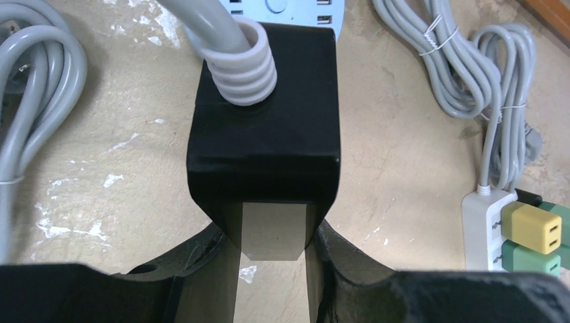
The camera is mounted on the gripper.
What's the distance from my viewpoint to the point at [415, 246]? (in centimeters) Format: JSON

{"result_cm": 32.9}

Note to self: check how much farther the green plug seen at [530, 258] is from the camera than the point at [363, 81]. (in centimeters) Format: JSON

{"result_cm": 5.9}

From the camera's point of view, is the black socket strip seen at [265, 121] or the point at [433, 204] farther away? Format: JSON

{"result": "point at [433, 204]"}

